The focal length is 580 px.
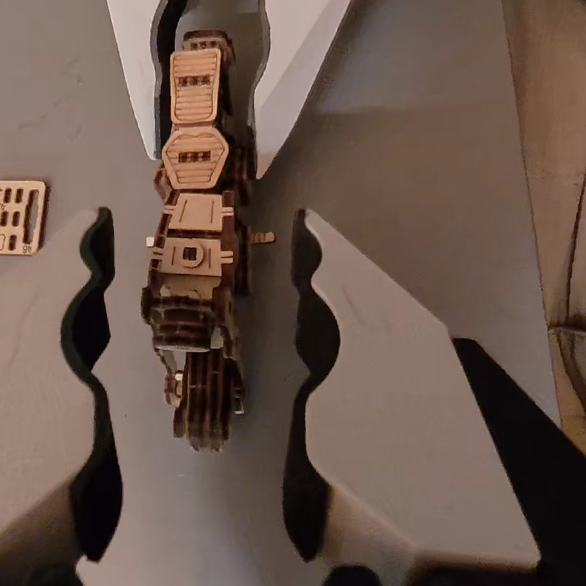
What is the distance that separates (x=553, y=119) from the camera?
0.929 feet

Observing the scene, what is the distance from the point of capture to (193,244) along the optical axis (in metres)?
0.144

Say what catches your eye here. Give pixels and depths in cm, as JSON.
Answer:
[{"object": "wooden model", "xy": [198, 239], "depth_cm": 14.6}]

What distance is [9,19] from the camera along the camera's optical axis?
219mm

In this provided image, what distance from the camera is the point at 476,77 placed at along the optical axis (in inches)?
8.54

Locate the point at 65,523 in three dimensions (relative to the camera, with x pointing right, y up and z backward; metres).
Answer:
(-0.027, -0.027, -0.065)

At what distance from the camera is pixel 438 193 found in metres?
0.208

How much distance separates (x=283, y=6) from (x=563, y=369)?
7.73 inches

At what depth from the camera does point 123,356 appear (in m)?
0.195

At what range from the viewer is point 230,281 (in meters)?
0.147

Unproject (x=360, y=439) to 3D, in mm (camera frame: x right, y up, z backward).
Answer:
(8, -19, -79)

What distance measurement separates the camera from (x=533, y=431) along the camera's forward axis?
0.084 metres
